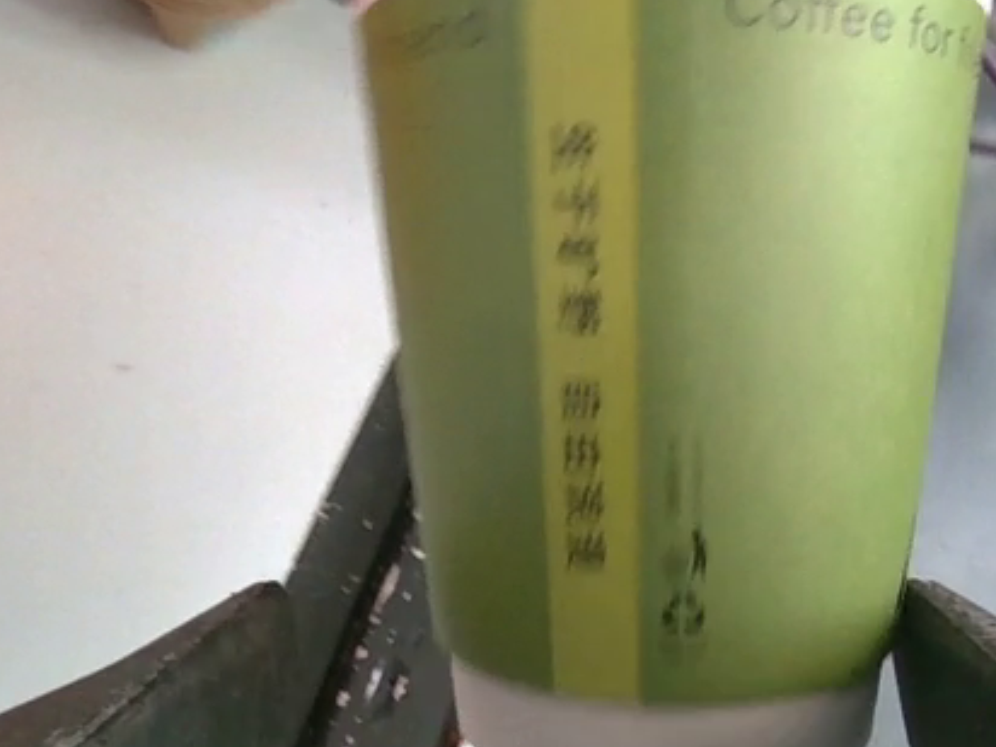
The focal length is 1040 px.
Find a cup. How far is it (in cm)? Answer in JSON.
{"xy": [673, 68], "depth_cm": 9.9}
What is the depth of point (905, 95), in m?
0.107
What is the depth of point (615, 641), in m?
0.120
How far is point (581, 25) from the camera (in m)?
0.099
